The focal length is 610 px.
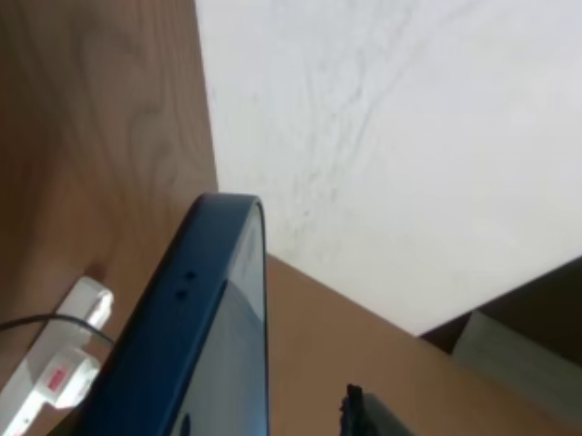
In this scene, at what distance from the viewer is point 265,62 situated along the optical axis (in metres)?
0.490

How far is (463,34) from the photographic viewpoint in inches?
13.88

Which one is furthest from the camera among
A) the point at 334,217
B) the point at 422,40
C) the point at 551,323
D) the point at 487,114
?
the point at 551,323

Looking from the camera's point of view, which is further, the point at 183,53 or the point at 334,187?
the point at 334,187

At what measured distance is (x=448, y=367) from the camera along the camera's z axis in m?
0.937

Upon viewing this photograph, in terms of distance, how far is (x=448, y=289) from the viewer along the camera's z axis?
72.6cm

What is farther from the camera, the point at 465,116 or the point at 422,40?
the point at 465,116

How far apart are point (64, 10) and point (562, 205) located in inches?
14.19

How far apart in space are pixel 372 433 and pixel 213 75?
1.682ft

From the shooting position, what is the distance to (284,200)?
2.454 feet

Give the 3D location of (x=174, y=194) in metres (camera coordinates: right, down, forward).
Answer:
(-0.131, -0.026, 0.670)

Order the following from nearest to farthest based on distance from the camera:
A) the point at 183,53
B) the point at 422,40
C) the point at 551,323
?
the point at 422,40, the point at 183,53, the point at 551,323

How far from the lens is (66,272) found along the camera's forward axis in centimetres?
50.1

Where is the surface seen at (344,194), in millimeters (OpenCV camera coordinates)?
(54, -25, 641)

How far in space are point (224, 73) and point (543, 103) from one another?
0.278 metres

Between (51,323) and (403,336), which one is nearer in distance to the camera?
(51,323)

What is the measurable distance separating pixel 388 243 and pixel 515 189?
0.243 meters

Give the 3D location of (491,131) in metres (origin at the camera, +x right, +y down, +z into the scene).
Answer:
(0.133, -0.058, 0.418)

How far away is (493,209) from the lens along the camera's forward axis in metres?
0.510

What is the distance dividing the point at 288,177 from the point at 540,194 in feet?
0.956

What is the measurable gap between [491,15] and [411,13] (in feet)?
0.159

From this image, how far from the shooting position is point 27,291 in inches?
17.75

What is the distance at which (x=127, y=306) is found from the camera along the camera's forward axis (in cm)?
73.4
